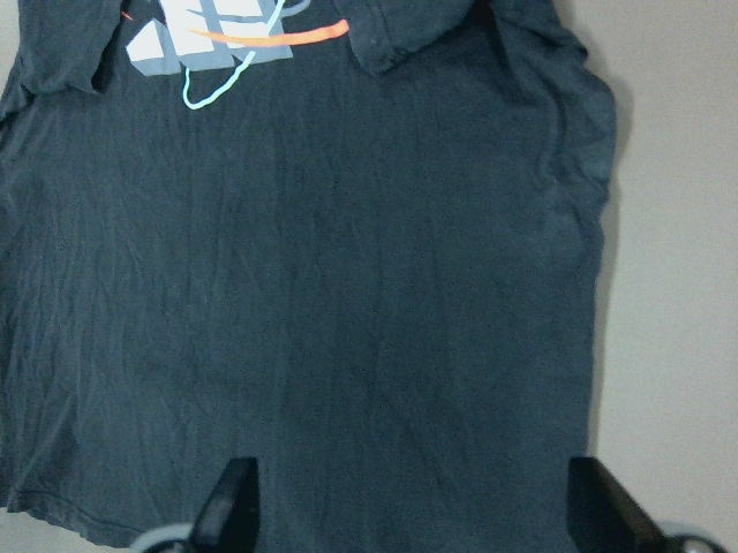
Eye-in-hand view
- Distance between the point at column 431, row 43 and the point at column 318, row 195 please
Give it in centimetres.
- 11.3 cm
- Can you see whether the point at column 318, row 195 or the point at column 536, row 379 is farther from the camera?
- The point at column 318, row 195
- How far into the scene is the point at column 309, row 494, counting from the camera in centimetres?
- 33.8 cm
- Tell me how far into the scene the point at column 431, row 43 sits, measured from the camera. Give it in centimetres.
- 30.9 cm
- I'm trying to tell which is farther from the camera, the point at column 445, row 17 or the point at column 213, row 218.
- The point at column 213, row 218
